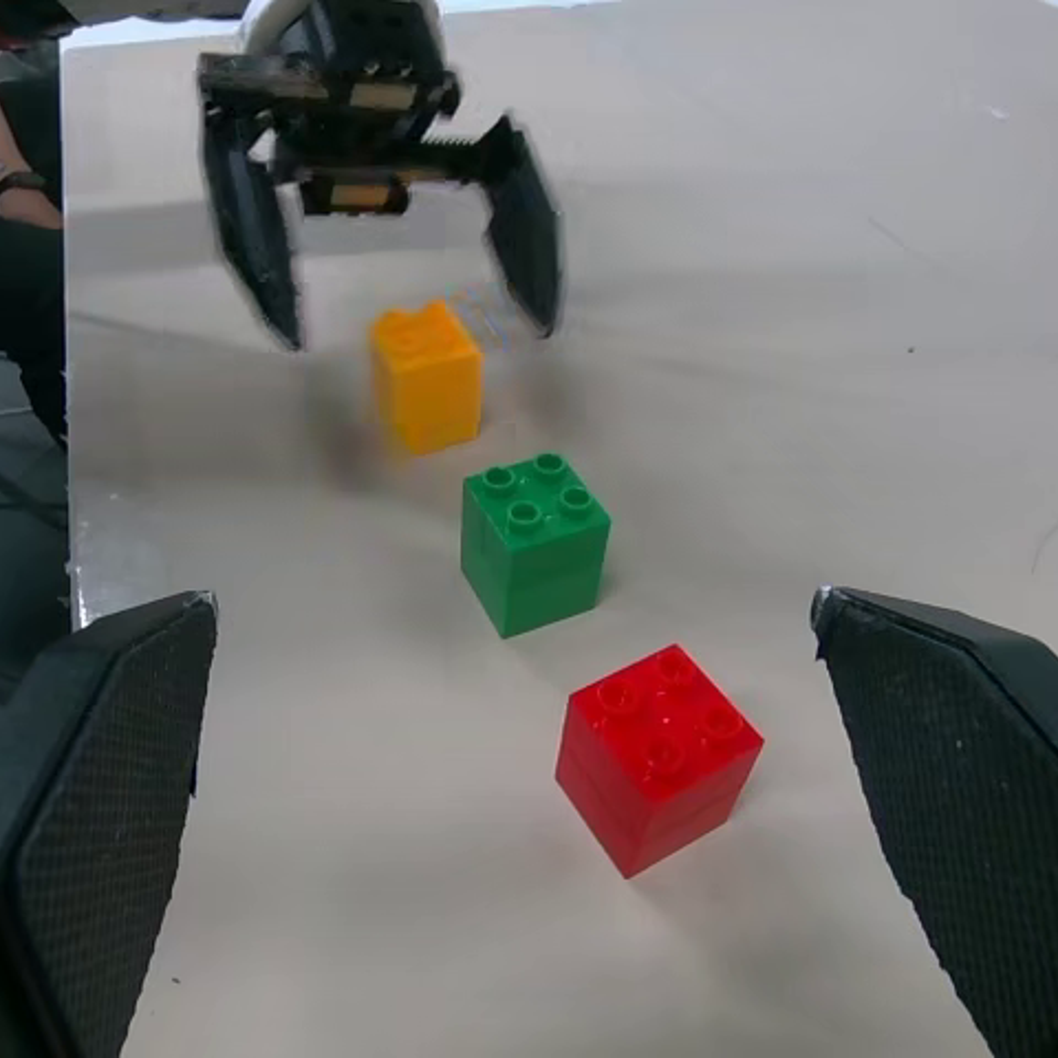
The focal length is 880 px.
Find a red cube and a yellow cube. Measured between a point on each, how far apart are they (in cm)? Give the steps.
Red cube: at (660, 757), depth ~ 17.5 cm
Yellow cube: at (426, 375), depth ~ 27.0 cm
Offset in the image plane ~ 10.5 cm
Depth offset = 27.0 - 17.5 = 9.5 cm
Distance = sqrt(offset in the image plane**2 + depth offset**2) = sqrt(10.5**2 + 9.5**2) = 14.2 cm
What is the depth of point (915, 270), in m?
0.38
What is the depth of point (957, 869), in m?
0.07
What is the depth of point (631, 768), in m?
0.17
